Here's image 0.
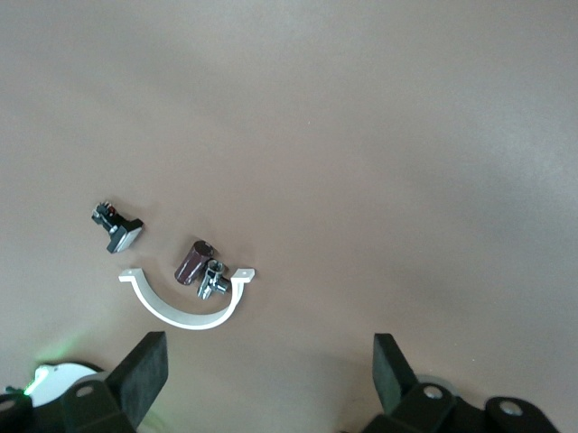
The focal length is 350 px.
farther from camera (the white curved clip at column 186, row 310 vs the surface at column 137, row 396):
The white curved clip at column 186, row 310.
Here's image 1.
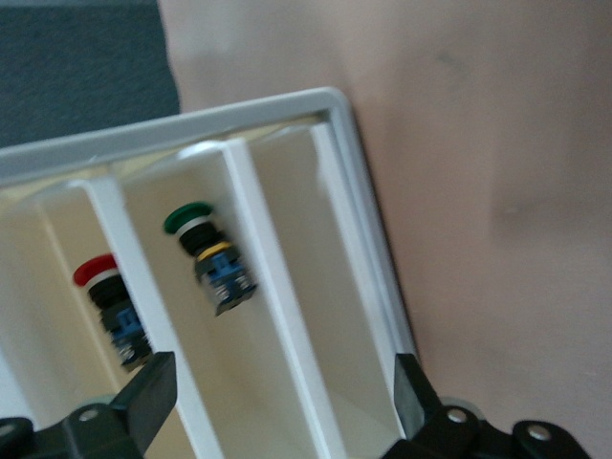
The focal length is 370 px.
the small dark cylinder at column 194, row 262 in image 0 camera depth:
456 mm.
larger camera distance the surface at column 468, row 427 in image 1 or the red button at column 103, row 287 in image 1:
The red button at column 103, row 287 in image 1.
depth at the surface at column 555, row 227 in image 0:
386 mm.
